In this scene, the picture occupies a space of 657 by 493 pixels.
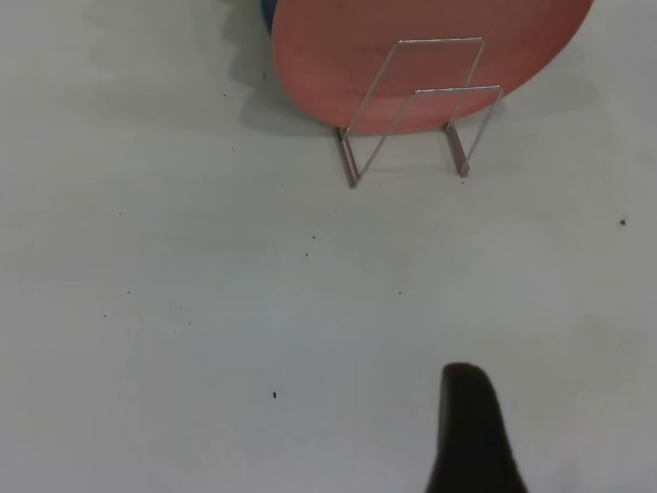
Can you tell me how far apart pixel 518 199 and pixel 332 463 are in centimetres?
23.1

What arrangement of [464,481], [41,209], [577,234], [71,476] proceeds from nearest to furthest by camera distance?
[464,481], [71,476], [41,209], [577,234]

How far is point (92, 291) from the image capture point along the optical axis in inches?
16.75

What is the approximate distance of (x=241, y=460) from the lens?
1.314ft

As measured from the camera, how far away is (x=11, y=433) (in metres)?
0.387

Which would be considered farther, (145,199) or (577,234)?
(577,234)

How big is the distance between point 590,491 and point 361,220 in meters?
0.222

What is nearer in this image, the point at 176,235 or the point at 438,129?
the point at 176,235

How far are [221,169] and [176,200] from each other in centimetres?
3.8

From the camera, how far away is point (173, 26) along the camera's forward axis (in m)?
0.512

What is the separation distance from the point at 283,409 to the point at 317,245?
109 millimetres

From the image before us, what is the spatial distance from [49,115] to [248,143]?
12.9 cm

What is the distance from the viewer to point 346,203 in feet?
1.570

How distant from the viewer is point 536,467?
42.6 centimetres

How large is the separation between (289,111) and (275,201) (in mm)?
73

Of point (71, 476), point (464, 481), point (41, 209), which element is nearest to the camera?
point (464, 481)

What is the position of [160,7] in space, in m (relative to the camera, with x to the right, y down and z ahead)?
(-0.122, -0.174, 0.516)

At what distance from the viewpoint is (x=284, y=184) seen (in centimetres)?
47.6

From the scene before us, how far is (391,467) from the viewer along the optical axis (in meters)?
0.412

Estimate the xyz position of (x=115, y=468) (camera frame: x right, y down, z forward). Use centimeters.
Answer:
(-11.7, 12.2, 38.8)

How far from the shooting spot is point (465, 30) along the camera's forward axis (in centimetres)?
45.0

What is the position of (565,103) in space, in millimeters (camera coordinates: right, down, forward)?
(185, -112, 547)

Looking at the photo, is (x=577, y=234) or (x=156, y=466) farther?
(x=577, y=234)
